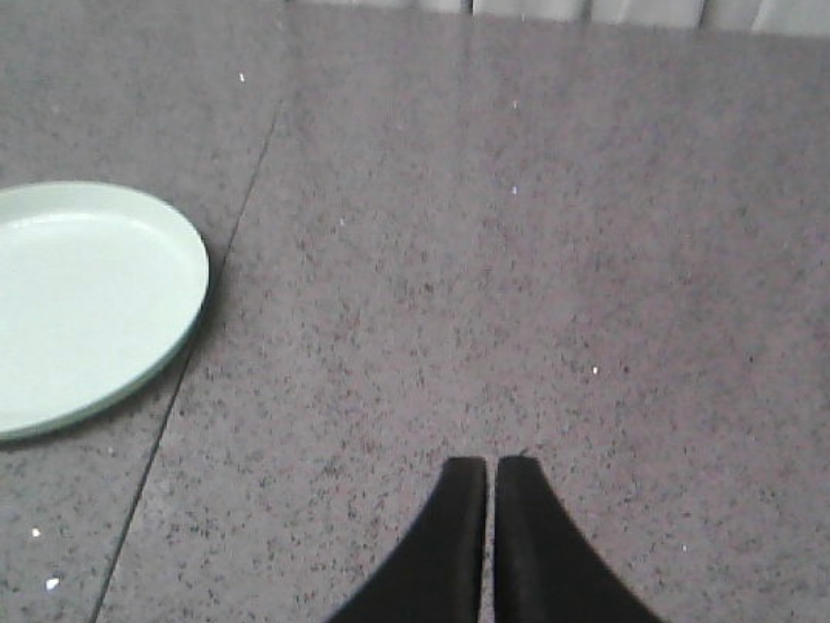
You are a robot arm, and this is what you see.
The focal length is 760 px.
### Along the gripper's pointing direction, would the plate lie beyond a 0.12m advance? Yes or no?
Yes

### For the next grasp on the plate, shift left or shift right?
Left

